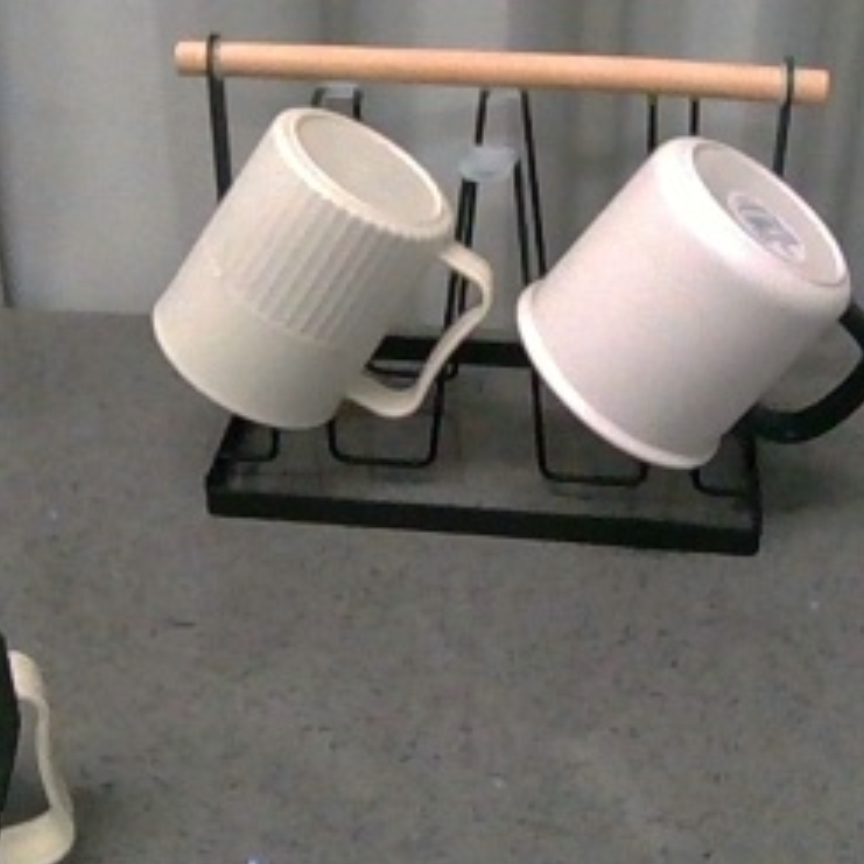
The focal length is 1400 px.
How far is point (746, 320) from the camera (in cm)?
46.7
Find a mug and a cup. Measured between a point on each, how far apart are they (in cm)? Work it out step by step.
Mug: pixel (704, 281), depth ≈ 46.5 cm
Cup: pixel (330, 229), depth ≈ 48.3 cm
Offset in the image plane ≈ 12.8 cm
Depth offset = 48.3 - 46.5 = 1.8 cm
Total distance = √(offset in the image plane² + depth offset²) = √(12.8² + 1.8²) = 12.9 cm
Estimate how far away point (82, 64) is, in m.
0.654
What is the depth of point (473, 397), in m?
0.644
